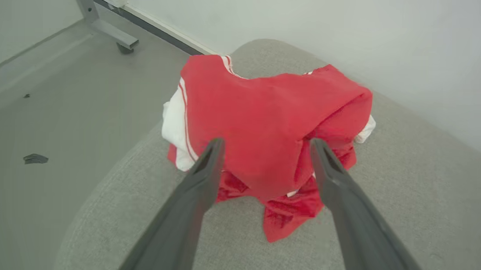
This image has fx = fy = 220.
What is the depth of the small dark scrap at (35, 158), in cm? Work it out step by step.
Actual span ~ 5.9 cm
Endpoints: (23, 159), (48, 158)
Apparent span = sqrt((48 - 23)**2 + (159 - 158)**2) = 25 px
Depth = focal length * actual span / apparent span = 220 * 5.9 / 25 = 51.9 cm
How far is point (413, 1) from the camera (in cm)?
41.3
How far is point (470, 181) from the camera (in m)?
0.335
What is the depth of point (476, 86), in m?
0.457
